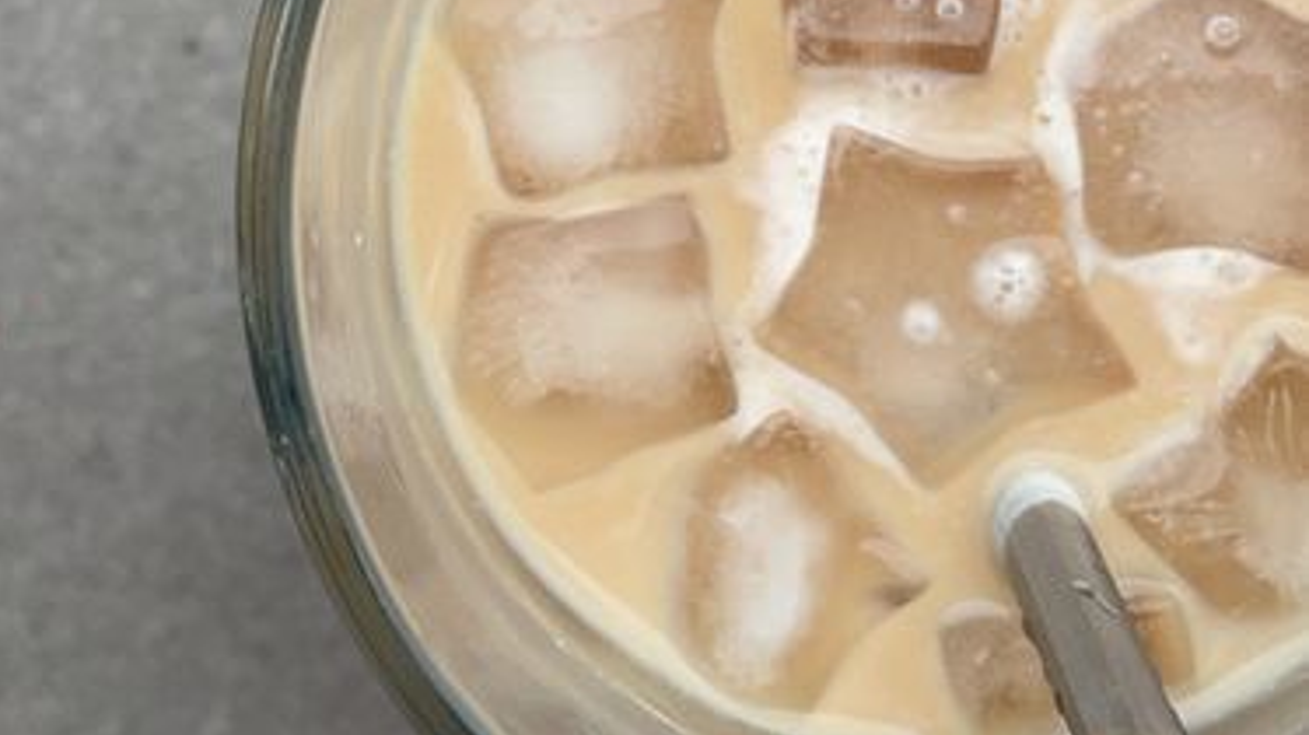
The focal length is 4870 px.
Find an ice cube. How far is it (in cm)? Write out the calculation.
Position in the image: (943, 299)
Edges: (824, 187), (1072, 407)
Span in pixels = √((1072 − 824)² + (407 − 187)²) = 332 px
Physical span ≈ 1.8 cm
Distance from the camera = focal length × physical span / span in pixels = 4870 × 1.8 / 332 = 26.4 cm
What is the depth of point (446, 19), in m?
0.27
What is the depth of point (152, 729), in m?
0.29
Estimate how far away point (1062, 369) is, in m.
0.26
